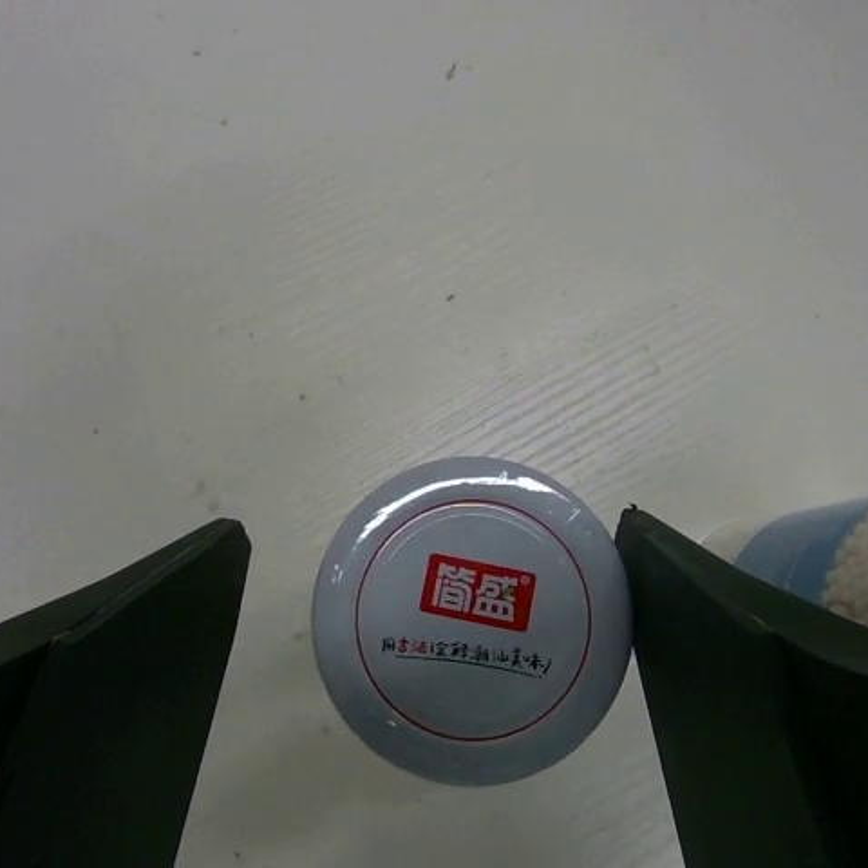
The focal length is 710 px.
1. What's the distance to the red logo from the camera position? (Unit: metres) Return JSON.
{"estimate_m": 0.135}
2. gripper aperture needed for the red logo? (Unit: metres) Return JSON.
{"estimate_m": 0.011}
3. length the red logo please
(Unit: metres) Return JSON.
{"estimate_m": 0.020}
